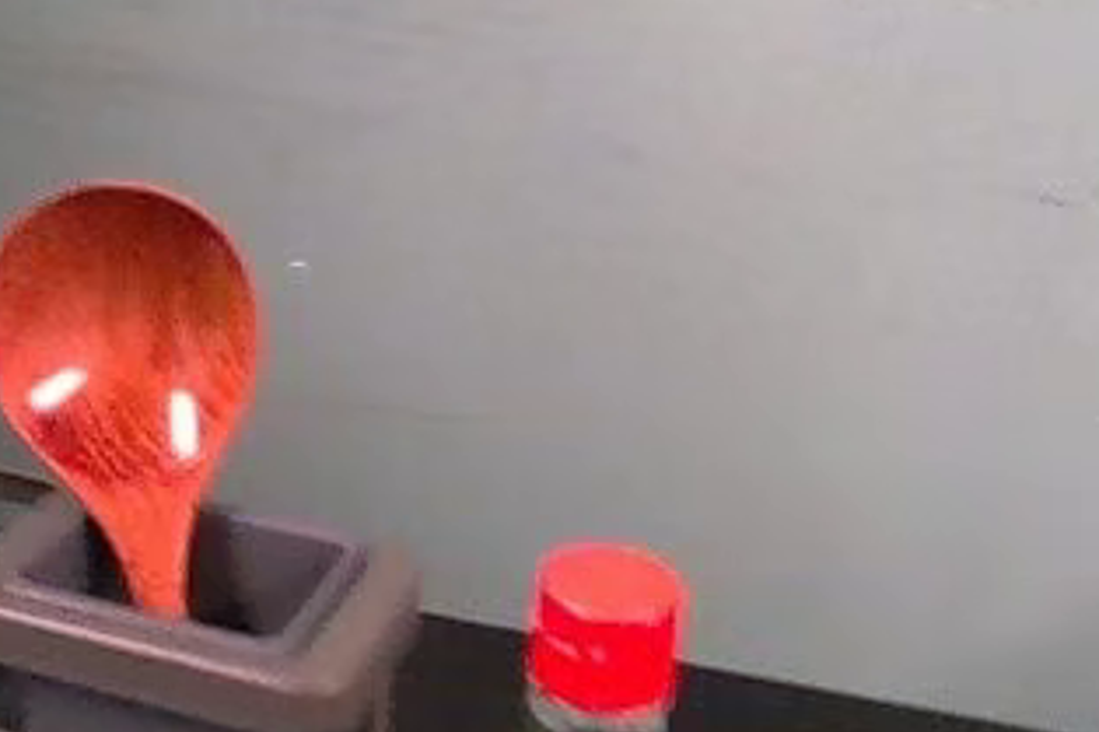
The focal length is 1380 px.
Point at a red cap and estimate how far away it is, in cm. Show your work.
Location: (603, 607)
Edge pixels: (595, 713), (615, 543)
Size in the image = √((615 - 595)² + (713 - 543)²) = 171 px
Physical size ≈ 3.5 cm
Distance from the camera = focal length × physical size / size in the image = 1380 × 3.5 / 171 = 28.2 cm
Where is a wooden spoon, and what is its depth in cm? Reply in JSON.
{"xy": [113, 288], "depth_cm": 30.2}
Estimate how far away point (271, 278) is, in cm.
88.3
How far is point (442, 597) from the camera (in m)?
0.925
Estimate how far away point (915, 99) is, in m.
0.750
